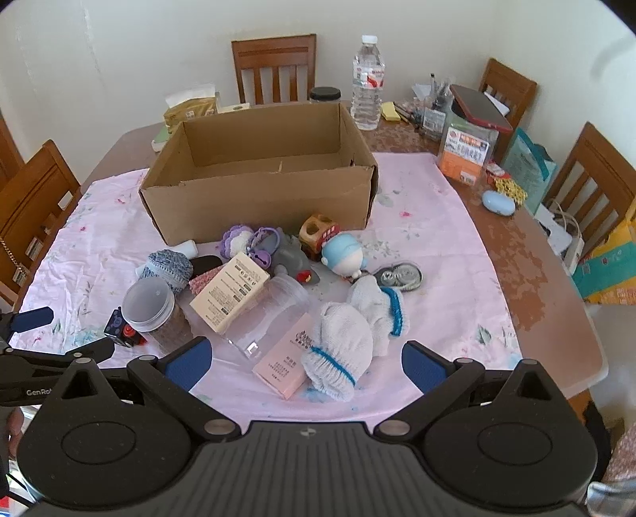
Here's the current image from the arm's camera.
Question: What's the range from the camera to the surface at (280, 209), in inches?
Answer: Around 14.2 inches.

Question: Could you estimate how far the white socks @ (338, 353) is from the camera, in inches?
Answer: I'd say 9.0 inches.

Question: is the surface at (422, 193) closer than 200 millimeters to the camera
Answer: No.

